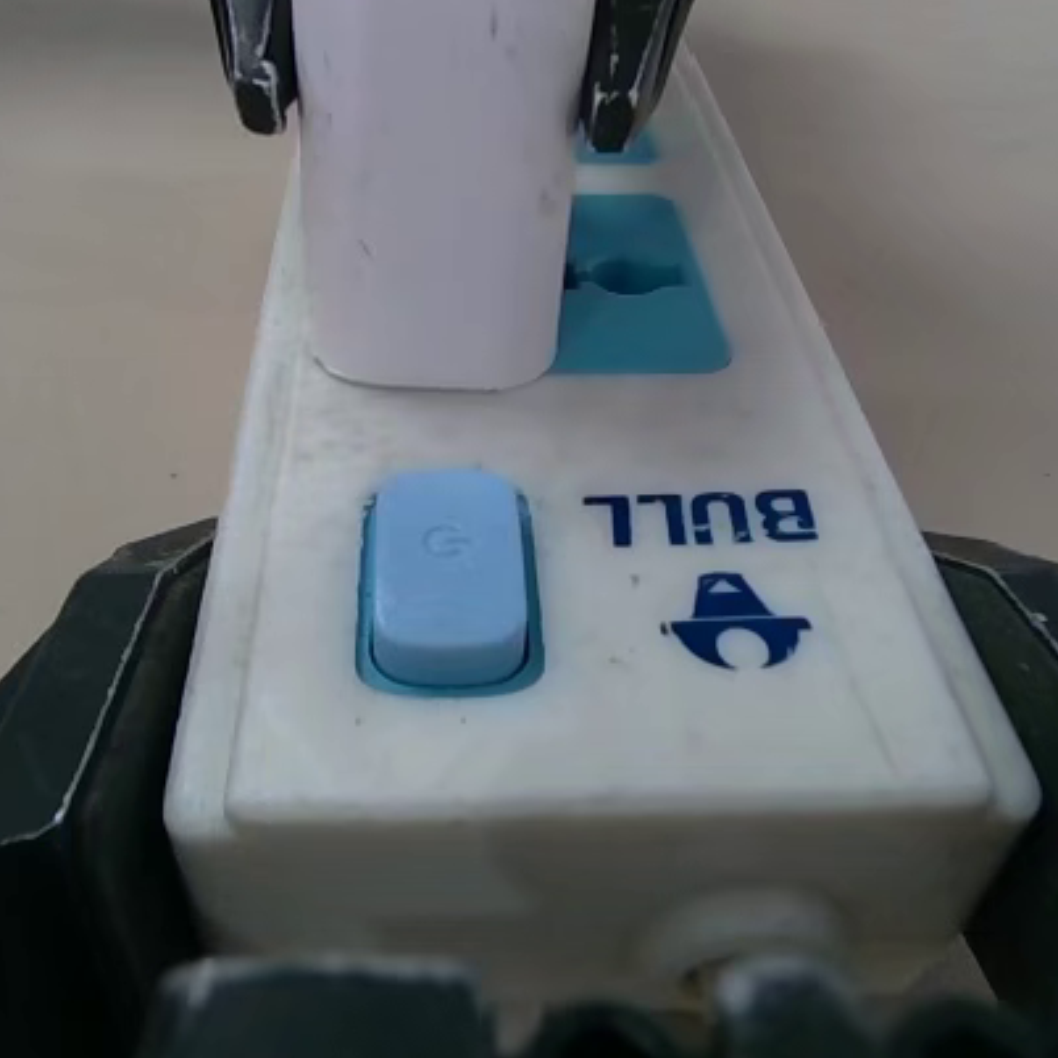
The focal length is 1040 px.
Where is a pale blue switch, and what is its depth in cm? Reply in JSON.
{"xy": [443, 556], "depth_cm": 7.3}
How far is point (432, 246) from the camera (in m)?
0.084
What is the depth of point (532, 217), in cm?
8.4
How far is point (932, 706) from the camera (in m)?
0.066
